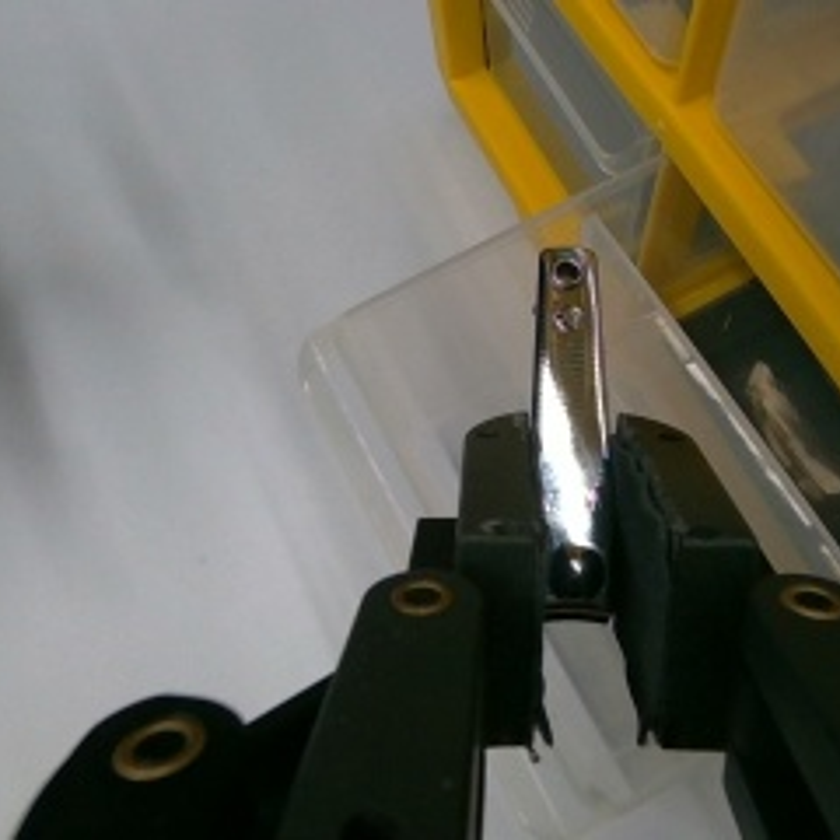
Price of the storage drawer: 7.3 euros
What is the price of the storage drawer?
7.3 euros
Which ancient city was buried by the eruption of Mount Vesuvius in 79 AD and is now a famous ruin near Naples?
The city was Pompeii.
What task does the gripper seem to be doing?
Handling a nail clipper over a clear drawer
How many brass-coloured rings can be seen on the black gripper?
Three
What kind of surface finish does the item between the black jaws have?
It has a smooth, shiny finish that reflects the light.
